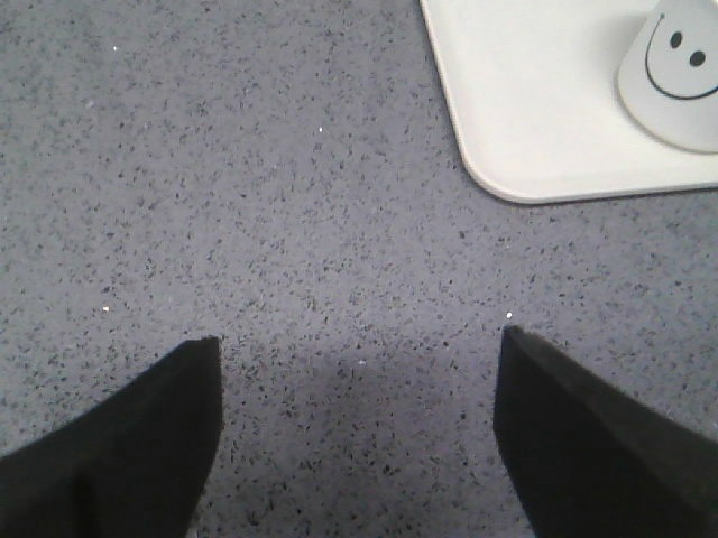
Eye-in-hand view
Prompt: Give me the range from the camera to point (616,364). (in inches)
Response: Somewhere near 10.1 inches.

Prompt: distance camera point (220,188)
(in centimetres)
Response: Around 28.7 centimetres.

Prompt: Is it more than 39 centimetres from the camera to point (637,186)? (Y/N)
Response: N.

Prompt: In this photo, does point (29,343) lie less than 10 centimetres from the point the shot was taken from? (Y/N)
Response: N.

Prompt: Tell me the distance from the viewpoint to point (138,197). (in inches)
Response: Depth: 11.1 inches.

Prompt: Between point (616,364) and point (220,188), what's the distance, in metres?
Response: approx 0.212 metres

